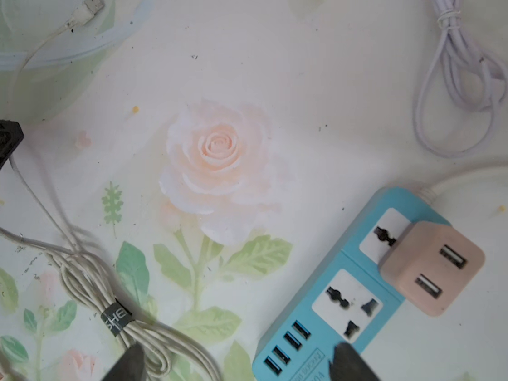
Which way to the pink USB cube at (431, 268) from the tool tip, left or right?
right
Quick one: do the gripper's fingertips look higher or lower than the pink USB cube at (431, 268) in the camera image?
lower
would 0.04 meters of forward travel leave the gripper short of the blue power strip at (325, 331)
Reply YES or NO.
YES
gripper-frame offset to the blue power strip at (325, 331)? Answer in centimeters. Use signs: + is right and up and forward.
[5.8, -8.9, 8.1]
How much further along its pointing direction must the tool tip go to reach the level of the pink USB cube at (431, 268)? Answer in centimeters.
5.9
